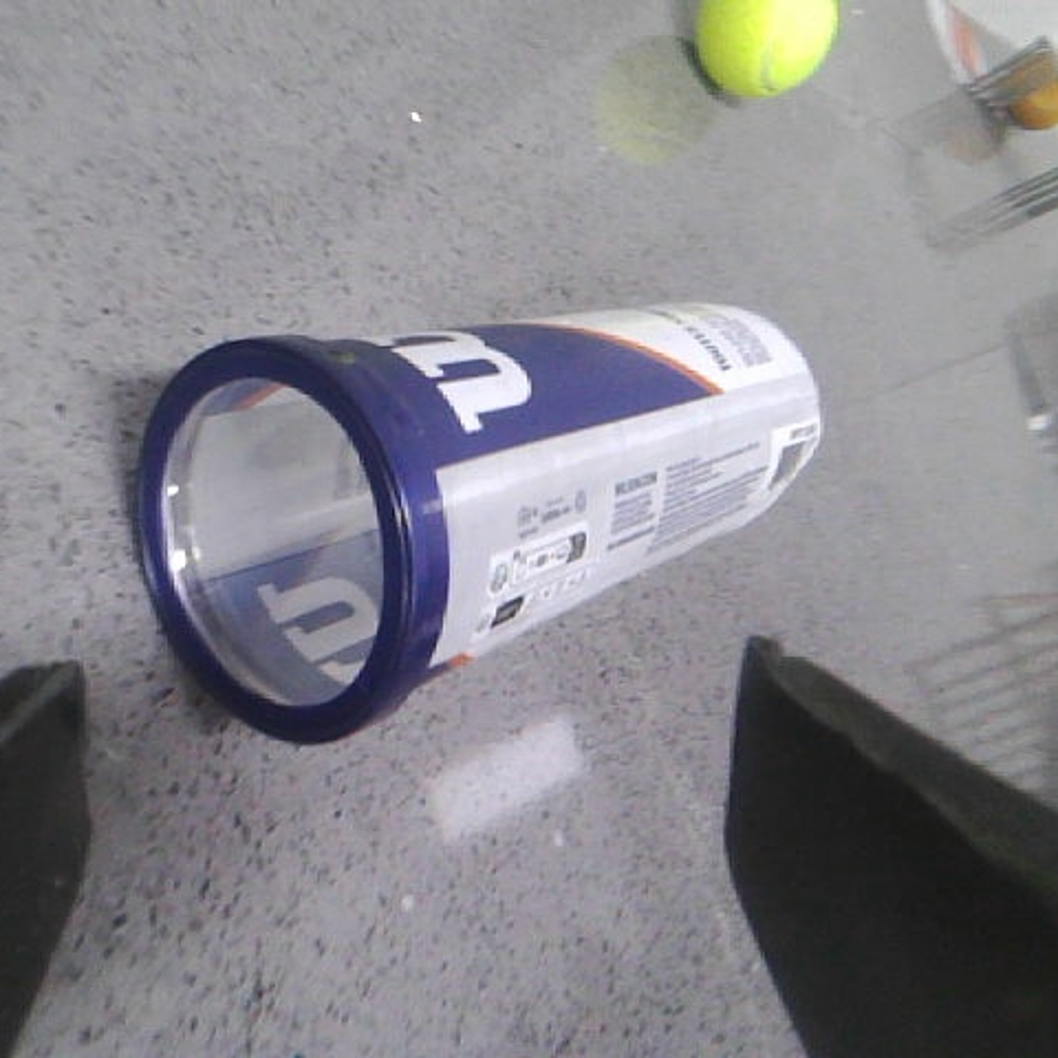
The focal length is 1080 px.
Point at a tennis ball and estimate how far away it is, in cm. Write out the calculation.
Location: (757, 45)
Edge pixels: (699, 48), (827, 48)
Span in pixels = 827 − 699 = 128 px
True span ≈ 6.1 cm
Depth = focal length × true span / span in pixels = 1080 × 6.1 / 128 = 51.5 cm
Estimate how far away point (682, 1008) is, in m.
0.31
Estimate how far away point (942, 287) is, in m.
0.74
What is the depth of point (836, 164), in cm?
66.7
